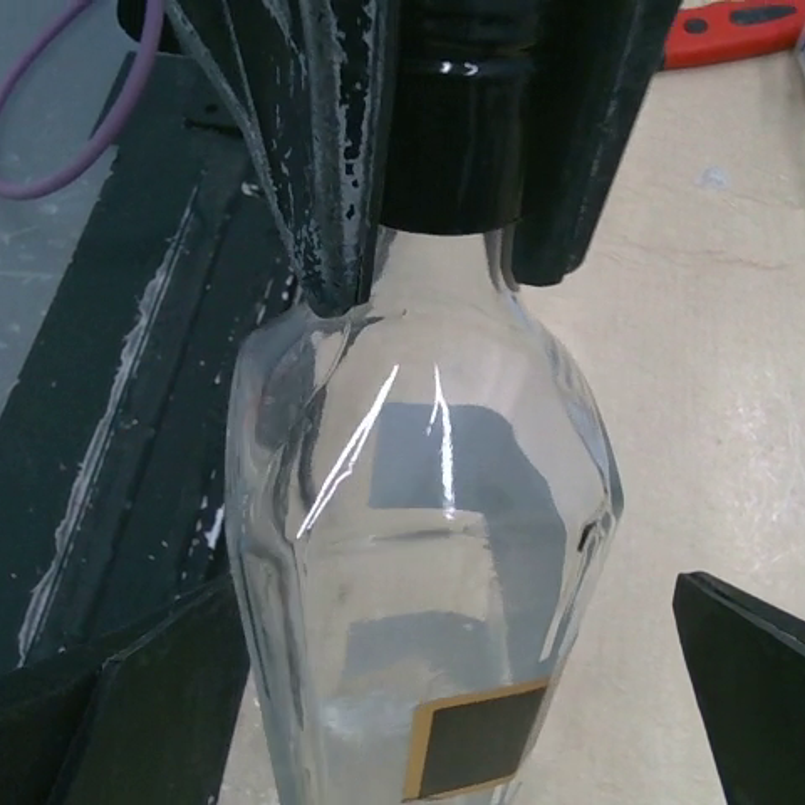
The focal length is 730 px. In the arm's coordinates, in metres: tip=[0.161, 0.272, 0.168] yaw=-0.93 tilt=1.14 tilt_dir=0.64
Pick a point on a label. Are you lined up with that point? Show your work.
Label: pixel (475, 728)
Going straight down, the gripper lands at: (464, 590)
Offset right in the image: about 0.002 m
Offset up in the image: about -0.025 m
Image right, in the arm's axes = (cos(yaw), sin(yaw)) = (cos(-0.93), sin(-0.93)) = (0.598, -0.802)
Image up, in the arm's axes = (-sin(yaw), cos(yaw)) = (0.802, 0.598)
Move = offset right * image right + offset up * image up = 0.002 * (0.598, -0.802) + (-0.025) * (0.802, 0.598) = (-0.019, -0.017) m
Target = tip + move = (0.161, 0.272) + (-0.019, -0.017) = (0.142, 0.255) m
Length of the move = sqrt((-0.019)^2 + (-0.017)^2) = 0.025 m
Lined up (within 0.02 m)? 0.025 >= 0.02, so no
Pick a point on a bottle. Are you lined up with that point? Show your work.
Bottle: pixel (425, 485)
Going straight down, the gripper lands at: (464, 590)
Offset right in the image: about -0.006 m
Offset up in the image: about 0.008 m
Image right, in the arm's axes = (cos(yaw), sin(yaw)) = (cos(-0.93), sin(-0.93)) = (0.598, -0.802)
Image up, in the arm's axes = (-sin(yaw), cos(yaw)) = (0.802, 0.598)
Move = offset right * image right + offset up * image up = -0.006 * (0.598, -0.802) + 0.008 * (0.802, 0.598) = (0.003, 0.010) m
Target = tip + move = (0.161, 0.272) + (0.003, 0.010) = (0.164, 0.282) m
Length of the move = sqrt(0.003^2 + 0.010^2) = 0.010 m
Lined up (within 0.02 m)? 0.010 < 0.02, so yes
